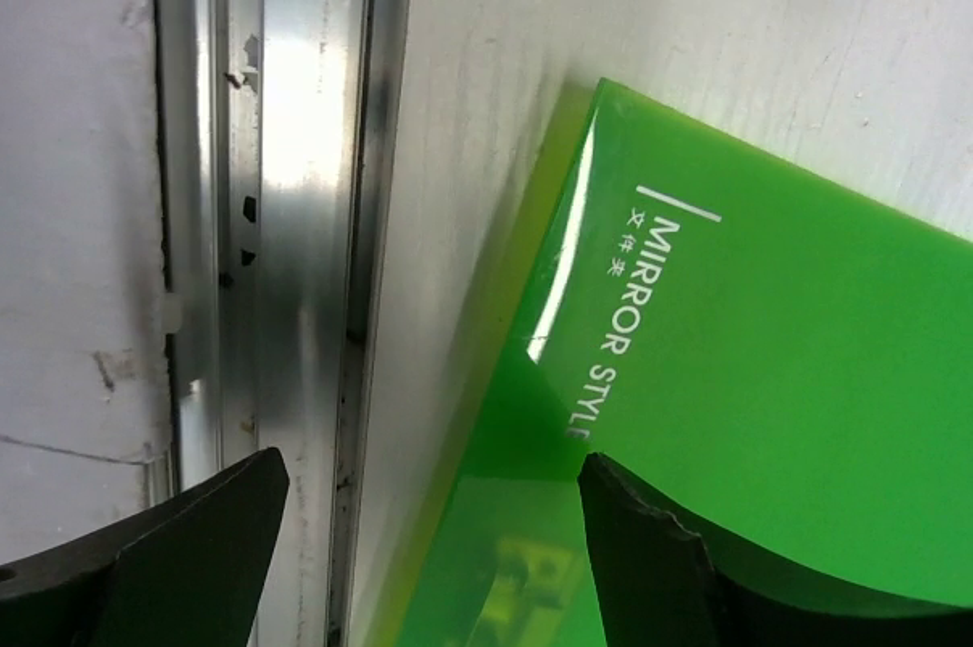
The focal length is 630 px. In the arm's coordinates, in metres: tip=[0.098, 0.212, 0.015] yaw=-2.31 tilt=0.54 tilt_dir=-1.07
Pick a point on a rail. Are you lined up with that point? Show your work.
Rail: pixel (264, 242)
Where the gripper would land: (428, 458)
Error right in the image ≈ -0.034 m
Error up in the image ≈ 0.052 m
Image right, in the arm's axes = (cos(yaw), sin(yaw)) = (cos(-2.31), sin(-2.31)) = (-0.674, -0.739)
Image up, in the arm's axes = (-sin(yaw), cos(yaw)) = (0.739, -0.674)
Move = error right × image right + error up × image up = -0.034 × (-0.674, -0.739) + 0.052 × (0.739, -0.674) = (0.061, -0.010) m
Goal = tip + move = (0.098, 0.212) + (0.061, -0.010) = (0.159, 0.202) m
Distance to move = √(0.061² + (-0.010)²) = 0.062 m
Lined up (within 0.02 m)? 0.062 ≥ 0.02, so no
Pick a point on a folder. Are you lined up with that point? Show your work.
Folder: pixel (780, 370)
Where the gripper would land: (428, 458)
Error right in the image ≈ 0.088 m
Error up in the image ≈ 0.019 m
Image right, in the arm's axes = (cos(yaw), sin(yaw)) = (cos(-2.31), sin(-2.31)) = (-0.674, -0.739)
Image up, in the arm's axes = (-sin(yaw), cos(yaw)) = (0.739, -0.674)
Move = error right × image right + error up × image up = 0.088 × (-0.674, -0.739) + 0.019 × (0.739, -0.674) = (-0.045, -0.078) m
Goal = tip + move = (0.098, 0.212) + (-0.045, -0.078) = (0.053, 0.134) m
Distance to move = √((-0.045)² + (-0.078)²) = 0.090 m
Lined up (within 0.02 m)? 0.090 ≥ 0.02, so no
